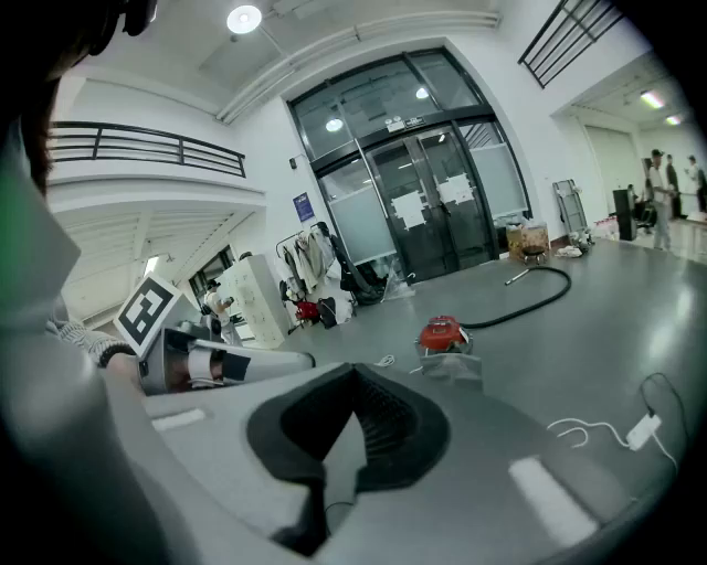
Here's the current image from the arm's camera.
depth to pixel 498,255: 8 feet.
pixel 327,223 depth from viewpoint: 9 feet.
pixel 482,174 depth value: 7 feet.
